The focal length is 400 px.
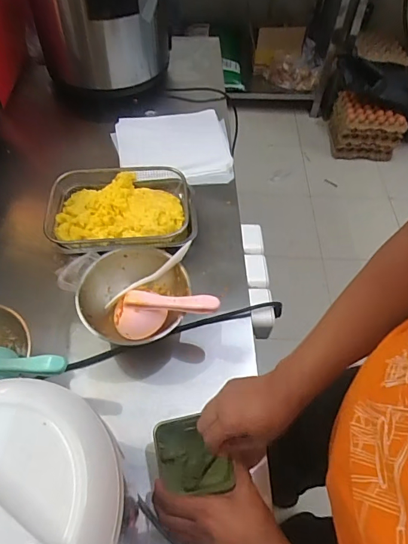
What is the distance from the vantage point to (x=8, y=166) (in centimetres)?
119.5

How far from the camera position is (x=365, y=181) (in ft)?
6.90

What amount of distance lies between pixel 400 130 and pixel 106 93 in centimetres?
164.6

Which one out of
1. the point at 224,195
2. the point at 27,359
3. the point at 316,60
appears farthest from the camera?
the point at 316,60

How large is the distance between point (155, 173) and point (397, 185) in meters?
1.58

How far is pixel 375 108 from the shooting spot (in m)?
2.07

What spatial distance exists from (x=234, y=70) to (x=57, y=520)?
2.38 metres

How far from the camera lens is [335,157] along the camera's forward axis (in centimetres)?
225.0

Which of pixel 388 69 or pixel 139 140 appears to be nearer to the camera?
pixel 139 140

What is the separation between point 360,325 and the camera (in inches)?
18.93

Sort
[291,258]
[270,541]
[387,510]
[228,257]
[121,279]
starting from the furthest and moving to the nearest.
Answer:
1. [291,258]
2. [228,257]
3. [121,279]
4. [270,541]
5. [387,510]

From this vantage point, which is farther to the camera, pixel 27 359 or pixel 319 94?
pixel 319 94

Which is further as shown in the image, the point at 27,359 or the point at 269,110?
the point at 269,110

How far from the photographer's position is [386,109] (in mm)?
2069

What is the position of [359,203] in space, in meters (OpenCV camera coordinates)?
(0.768, -0.342, 2.000)

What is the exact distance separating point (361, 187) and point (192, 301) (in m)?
1.71

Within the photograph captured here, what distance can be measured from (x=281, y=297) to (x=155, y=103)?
0.87m

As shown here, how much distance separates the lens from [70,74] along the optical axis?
3.474ft

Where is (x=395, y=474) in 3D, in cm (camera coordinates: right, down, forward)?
(13.2, 13.9, 29.6)

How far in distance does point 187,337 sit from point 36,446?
0.44 meters

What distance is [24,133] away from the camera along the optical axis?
111.2 centimetres

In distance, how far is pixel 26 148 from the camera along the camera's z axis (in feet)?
3.78

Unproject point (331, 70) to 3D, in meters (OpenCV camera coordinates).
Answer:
(0.756, -1.197, 2.333)
